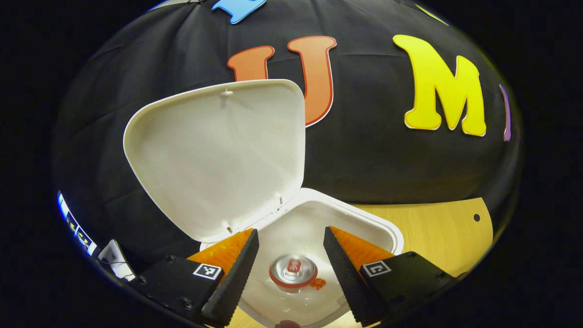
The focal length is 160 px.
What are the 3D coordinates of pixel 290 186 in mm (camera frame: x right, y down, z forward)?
(-1, 37, 229)

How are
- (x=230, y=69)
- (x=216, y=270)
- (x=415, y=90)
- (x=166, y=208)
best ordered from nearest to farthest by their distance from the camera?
(x=216, y=270)
(x=166, y=208)
(x=415, y=90)
(x=230, y=69)

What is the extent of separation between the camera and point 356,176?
40.4 centimetres

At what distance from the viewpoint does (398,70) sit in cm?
23.0

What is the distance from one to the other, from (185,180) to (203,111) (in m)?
0.07

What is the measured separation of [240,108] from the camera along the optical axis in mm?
126

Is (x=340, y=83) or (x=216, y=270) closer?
(x=216, y=270)

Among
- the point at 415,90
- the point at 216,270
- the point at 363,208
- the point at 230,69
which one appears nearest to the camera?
the point at 216,270

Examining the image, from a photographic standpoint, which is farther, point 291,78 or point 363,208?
point 363,208

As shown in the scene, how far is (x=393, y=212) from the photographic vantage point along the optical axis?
1.399 feet

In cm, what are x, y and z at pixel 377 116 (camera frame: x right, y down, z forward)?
(19.6, -12.5, 30.7)

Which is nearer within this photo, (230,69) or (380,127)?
(380,127)

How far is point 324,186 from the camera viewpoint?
455mm

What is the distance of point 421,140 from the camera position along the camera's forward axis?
285 millimetres

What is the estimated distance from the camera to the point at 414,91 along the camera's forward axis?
0.24 m

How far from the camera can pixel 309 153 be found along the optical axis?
1.347 feet

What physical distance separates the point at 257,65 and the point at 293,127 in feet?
1.01

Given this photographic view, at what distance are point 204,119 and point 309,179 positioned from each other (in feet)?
1.24

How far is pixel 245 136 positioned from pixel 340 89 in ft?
0.93

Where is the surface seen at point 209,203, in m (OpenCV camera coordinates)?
(-0.083, 0.046, 0.140)

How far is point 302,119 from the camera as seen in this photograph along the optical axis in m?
0.19

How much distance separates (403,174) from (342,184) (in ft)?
0.60

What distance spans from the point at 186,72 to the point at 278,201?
581 mm
